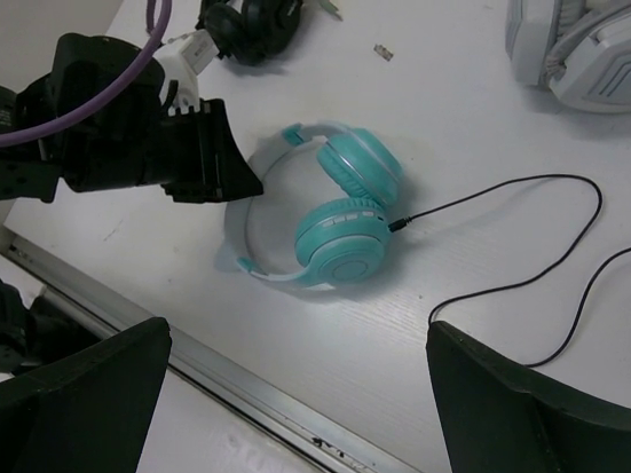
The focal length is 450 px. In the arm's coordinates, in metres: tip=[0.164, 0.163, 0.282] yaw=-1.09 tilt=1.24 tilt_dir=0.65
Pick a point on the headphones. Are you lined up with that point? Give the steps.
Headphones: pixel (344, 219)
Where the gripper would land if lowered straight down: (449, 387)
Offset right in the image ≈ -0.061 m
Offset up in the image ≈ 0.136 m
Image right, in the arm's axes = (cos(yaw), sin(yaw)) = (cos(-1.09), sin(-1.09)) = (0.462, -0.887)
Image up, in the arm's axes = (-sin(yaw), cos(yaw)) = (0.887, 0.462)
Move = offset right · image right + offset up · image up = -0.061 · (0.462, -0.887) + 0.136 · (0.887, 0.462) = (0.092, 0.117) m
New position = tip + move = (0.164, 0.163) + (0.092, 0.117) = (0.256, 0.280) m
Distance to move = √(0.092² + 0.117²) = 0.149 m
Lined up (within 0.02 m)? 0.149 ≥ 0.02, so no
